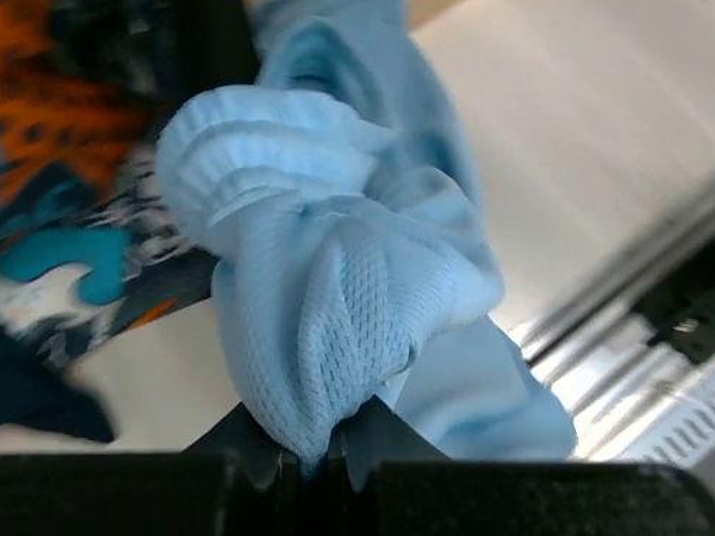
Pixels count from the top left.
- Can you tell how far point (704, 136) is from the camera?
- Approx. 16.2 in
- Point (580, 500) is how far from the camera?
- Approx. 1.3 in
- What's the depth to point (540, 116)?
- Approx. 16.3 in
